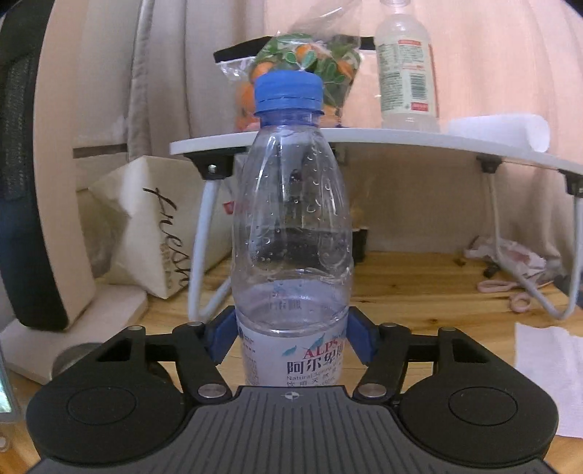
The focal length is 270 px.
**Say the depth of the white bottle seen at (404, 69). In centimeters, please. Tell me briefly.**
Along the camera's viewing axis, the white bottle seen at (404, 69) is 19.3 cm out.

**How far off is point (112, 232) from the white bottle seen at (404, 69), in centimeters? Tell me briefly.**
As the crow flies, the white bottle seen at (404, 69) to point (112, 232) is 38.7 cm.

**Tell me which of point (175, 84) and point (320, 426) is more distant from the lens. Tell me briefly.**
Of point (175, 84) and point (320, 426), the more distant from the viewpoint is point (175, 84).

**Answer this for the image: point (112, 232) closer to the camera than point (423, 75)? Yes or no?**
No.

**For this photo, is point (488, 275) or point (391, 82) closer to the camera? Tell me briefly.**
Point (488, 275) and point (391, 82) differ in depth, and the closer of them is point (391, 82).

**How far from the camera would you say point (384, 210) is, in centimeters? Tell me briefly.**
Measured from the camera, point (384, 210) is 45.9 cm away.

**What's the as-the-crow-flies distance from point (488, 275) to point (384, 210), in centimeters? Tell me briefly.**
Taking depth into account, point (488, 275) and point (384, 210) are 21.8 cm apart.

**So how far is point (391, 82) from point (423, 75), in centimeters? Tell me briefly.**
The straight-line distance between point (391, 82) and point (423, 75) is 3.2 cm.

